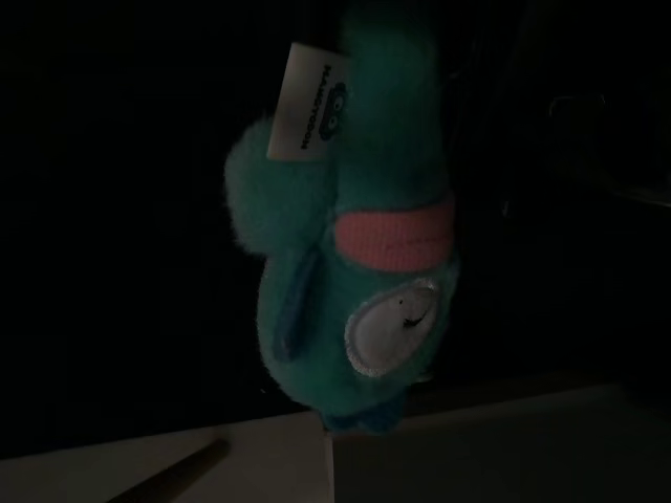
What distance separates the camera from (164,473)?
42.6cm

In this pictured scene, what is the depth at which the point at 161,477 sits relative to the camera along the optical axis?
1.367 ft

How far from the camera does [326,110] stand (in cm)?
8.4

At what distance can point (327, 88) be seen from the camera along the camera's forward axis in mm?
82
